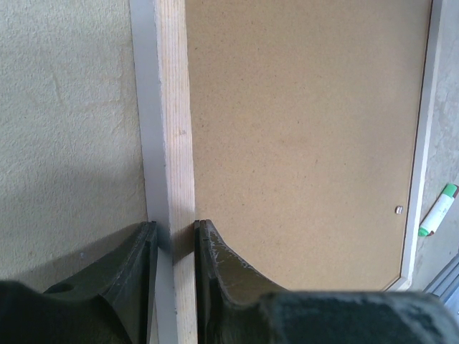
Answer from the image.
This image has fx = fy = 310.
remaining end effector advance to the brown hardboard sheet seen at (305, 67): 107 millimeters.
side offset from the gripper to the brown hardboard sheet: 82 millimeters to the right.
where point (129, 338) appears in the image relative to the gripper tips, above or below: Below.
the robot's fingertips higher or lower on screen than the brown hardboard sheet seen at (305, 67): Lower.
